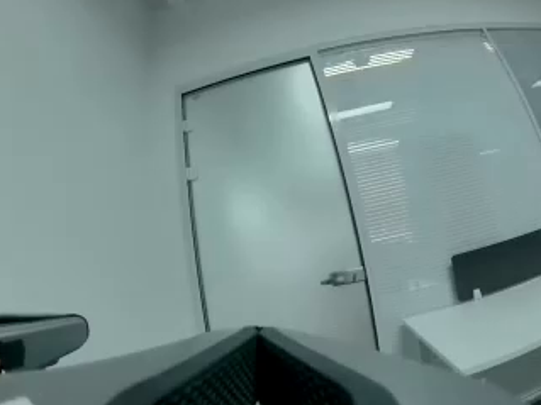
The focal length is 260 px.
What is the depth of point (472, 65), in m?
1.16
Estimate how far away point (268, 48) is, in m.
1.51
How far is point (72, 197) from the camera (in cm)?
97.2
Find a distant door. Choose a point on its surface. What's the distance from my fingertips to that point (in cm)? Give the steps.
Where the fingertips would meet: at (243, 325), depth ≈ 10.7 cm
Distant door: at (265, 202), depth ≈ 133.2 cm
Ahead = object depth - fingertip depth = 133.2 - 10.7 = 122.5 cm
Right of the fingertips ≈ 4.1 cm
Down from the fingertips ≈ -6.5 cm
Straight-line distance = √(ahead² + right² + down²) = √(122.5² + 4.1² + (-6.5)²) = 122.7 cm
